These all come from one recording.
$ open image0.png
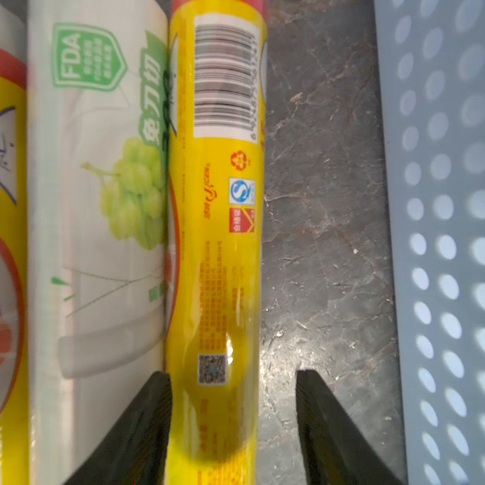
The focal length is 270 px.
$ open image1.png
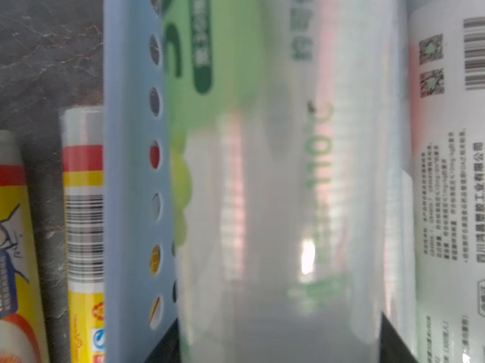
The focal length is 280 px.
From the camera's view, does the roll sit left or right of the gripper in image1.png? right
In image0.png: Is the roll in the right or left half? left
